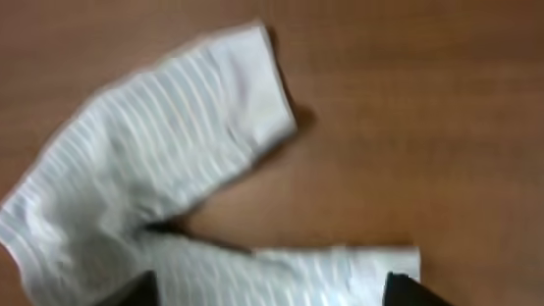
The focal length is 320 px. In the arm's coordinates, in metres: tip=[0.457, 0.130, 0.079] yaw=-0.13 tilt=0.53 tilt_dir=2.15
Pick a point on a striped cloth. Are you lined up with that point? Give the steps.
Striped cloth: pixel (177, 127)
Going straight down, the gripper lands at: (336, 230)
Gap right in the picture ≈ -0.107 m
Gap up in the picture ≈ 0.060 m
Picture right, in the arm's axes = (cos(yaw), sin(yaw)) = (cos(-0.13), sin(-0.13)) = (0.992, -0.130)
Picture up, in the arm's axes = (-sin(yaw), cos(yaw)) = (0.130, 0.992)
Move = gap right × picture right + gap up × picture up = -0.107 × (0.992, -0.130) + 0.060 × (0.130, 0.992) = (-0.098, 0.073) m
New position = tip + move = (0.457, 0.130) + (-0.098, 0.073) = (0.359, 0.203) m
Length of the move = √((-0.098)² + 0.073²) = 0.122 m
Lined up (within 0.02 m)? 0.122 ≥ 0.02, so no
